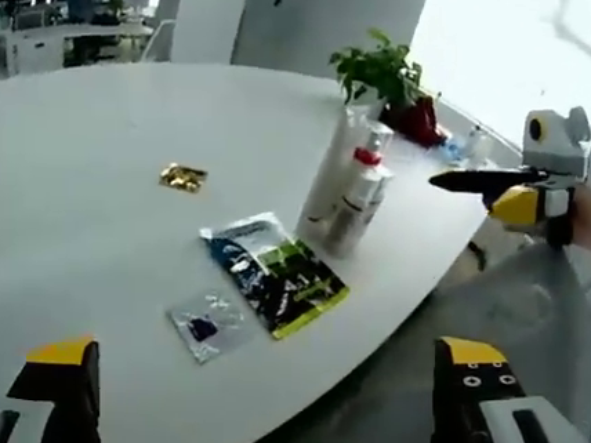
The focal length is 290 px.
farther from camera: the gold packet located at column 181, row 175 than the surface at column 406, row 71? no
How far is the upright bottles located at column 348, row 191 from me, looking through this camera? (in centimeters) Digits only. 34.6
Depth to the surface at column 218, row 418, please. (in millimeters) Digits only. 191
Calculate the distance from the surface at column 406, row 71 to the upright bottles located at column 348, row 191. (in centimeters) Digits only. 90.3
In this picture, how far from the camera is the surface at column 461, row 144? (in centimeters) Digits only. 103.5
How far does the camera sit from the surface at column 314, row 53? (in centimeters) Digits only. 275.4
